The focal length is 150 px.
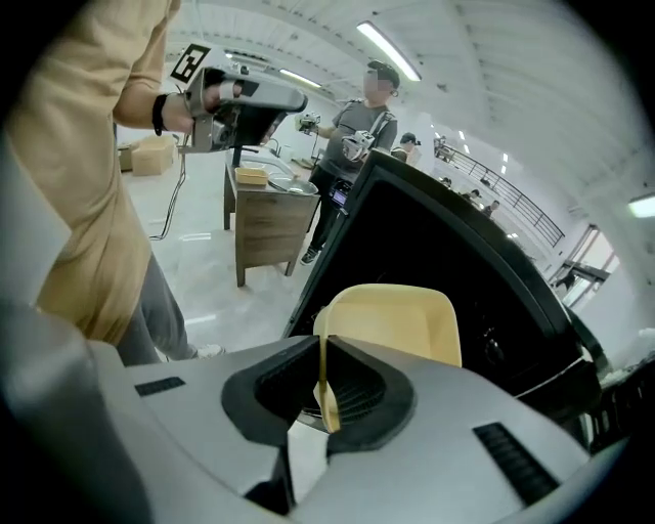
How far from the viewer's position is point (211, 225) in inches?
55.08

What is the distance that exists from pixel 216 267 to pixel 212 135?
4.123 feet

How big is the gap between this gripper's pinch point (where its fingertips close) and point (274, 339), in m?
1.019

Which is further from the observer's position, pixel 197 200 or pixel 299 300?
pixel 197 200

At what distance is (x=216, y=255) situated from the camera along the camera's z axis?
1189mm

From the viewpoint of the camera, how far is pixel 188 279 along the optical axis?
3.064 feet

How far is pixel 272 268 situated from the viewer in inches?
52.84

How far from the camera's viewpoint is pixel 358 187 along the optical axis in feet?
0.788

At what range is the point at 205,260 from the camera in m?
1.107

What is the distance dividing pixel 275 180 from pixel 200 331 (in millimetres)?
1044

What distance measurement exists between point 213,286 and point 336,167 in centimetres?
128.2

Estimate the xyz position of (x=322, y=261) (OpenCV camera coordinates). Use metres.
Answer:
(-0.007, 0.007, 0.338)

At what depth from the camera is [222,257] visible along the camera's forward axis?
120.6 cm

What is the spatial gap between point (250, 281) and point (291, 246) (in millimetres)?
450

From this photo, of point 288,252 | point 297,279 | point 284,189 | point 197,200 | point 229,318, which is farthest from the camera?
point 197,200

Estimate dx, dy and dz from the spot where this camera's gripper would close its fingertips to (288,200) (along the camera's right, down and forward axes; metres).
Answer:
(-0.208, -0.384, 0.723)

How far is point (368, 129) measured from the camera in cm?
82.4

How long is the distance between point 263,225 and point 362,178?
758 millimetres

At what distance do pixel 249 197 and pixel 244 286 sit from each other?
0.729m

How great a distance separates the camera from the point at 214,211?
156.6cm

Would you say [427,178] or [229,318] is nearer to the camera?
[427,178]

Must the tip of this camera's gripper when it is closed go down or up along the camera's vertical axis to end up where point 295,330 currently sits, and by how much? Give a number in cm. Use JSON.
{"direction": "down", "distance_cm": 21.6}

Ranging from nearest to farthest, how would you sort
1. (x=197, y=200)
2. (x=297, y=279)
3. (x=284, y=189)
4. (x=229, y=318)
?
(x=284, y=189), (x=229, y=318), (x=297, y=279), (x=197, y=200)

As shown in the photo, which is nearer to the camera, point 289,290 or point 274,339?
point 274,339

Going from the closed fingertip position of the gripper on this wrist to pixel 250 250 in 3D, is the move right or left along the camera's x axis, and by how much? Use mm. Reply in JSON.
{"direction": "left", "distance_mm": 475}

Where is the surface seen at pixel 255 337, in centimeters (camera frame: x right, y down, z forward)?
(-46.2, 52.0, 88.9)

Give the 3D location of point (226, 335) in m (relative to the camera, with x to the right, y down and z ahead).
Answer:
(-0.632, 0.492, 0.818)
